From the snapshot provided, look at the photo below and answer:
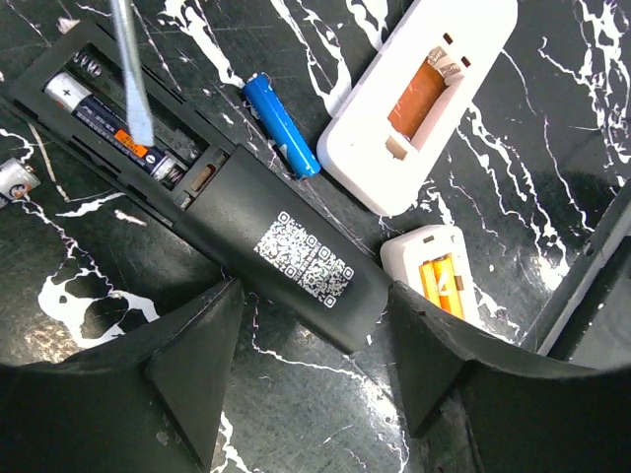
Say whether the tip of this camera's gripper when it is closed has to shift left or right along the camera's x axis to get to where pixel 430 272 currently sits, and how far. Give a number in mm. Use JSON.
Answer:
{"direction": "right", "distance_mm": 52}

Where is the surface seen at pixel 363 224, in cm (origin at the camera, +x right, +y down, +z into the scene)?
(2.1, -0.7, 17.7)

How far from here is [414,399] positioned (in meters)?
0.110

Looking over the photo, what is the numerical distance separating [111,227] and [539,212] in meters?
0.229

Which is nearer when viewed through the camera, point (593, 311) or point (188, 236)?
point (188, 236)

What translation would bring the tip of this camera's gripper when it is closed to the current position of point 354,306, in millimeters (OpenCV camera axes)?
(17, 8, 10)

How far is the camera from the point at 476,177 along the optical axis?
8.14 inches

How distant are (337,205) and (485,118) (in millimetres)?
103

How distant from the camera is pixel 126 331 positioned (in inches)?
5.38

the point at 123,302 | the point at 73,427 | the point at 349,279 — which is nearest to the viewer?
the point at 73,427

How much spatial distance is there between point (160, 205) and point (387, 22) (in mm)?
133

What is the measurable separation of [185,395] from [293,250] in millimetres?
69

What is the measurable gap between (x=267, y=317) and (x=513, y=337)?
0.154m

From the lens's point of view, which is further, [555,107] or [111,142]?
[555,107]

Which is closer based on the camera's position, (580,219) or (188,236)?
(188,236)

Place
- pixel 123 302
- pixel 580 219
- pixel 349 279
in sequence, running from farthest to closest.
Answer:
pixel 580 219, pixel 349 279, pixel 123 302

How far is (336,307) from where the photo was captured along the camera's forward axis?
15.6cm

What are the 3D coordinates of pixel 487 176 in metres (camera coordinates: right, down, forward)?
(0.094, -0.035, 0.210)

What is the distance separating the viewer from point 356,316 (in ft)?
0.526

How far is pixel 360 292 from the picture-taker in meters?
0.160

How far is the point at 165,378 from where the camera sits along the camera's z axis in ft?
0.255

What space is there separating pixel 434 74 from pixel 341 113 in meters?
0.058

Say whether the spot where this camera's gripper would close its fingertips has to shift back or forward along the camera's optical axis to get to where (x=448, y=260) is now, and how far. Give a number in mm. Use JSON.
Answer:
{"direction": "forward", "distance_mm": 26}

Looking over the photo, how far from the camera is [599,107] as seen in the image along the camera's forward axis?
252 mm

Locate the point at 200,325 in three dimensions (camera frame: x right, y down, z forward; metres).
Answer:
(-0.031, 0.022, 0.101)

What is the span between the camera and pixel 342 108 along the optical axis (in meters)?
0.159

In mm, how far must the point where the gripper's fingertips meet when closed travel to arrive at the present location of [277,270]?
16
